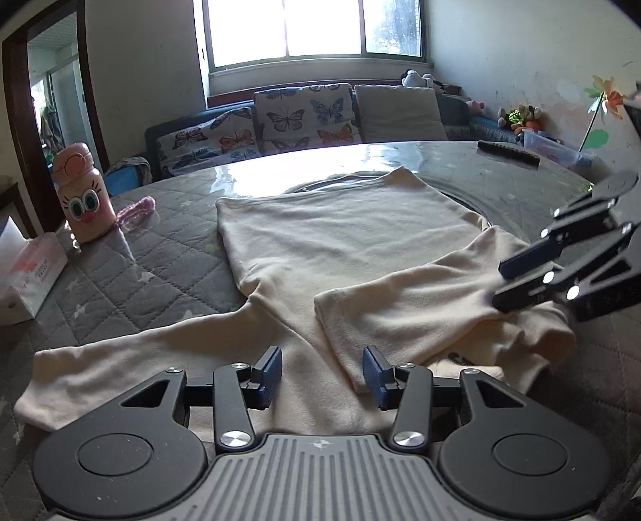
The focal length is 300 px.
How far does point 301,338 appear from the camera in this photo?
7.46 inches

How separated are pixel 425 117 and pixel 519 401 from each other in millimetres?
2135

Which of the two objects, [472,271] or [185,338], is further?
[472,271]

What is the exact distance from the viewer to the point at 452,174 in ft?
1.48

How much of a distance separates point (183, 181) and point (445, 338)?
21.58 inches

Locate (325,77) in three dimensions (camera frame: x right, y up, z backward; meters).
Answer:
(0.026, 1.799, -2.189)

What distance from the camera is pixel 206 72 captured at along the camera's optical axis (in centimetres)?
177.9

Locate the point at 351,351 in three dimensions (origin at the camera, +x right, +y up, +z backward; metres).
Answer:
(0.017, -0.042, -0.175)

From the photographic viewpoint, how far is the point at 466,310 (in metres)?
0.18

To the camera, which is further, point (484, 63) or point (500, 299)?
point (484, 63)

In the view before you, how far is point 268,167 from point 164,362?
0.43m

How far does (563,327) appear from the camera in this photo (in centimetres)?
15.4

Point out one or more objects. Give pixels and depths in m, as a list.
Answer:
- pink bottle [81, 192]: 0.315 m

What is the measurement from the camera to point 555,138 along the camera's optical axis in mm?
1321

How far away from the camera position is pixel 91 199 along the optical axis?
1.085 ft

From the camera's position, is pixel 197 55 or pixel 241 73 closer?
pixel 197 55

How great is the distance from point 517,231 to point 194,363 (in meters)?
0.36

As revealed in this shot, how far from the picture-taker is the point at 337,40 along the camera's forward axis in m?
2.10
